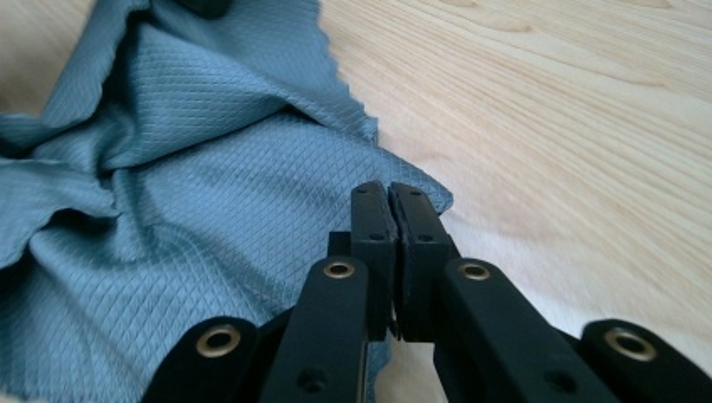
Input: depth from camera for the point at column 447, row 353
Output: 7.0 centimetres.
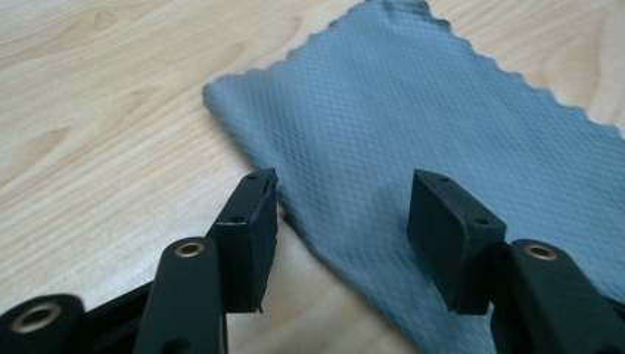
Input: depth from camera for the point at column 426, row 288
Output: 8.6 centimetres.
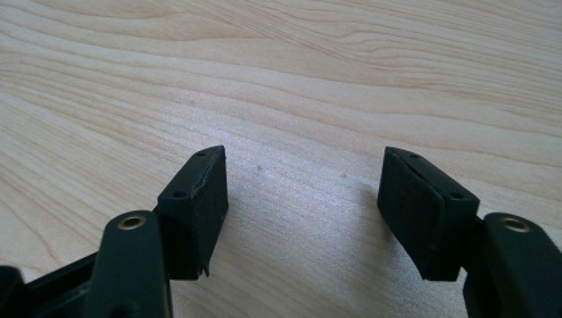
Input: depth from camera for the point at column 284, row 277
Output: 9.4 centimetres.
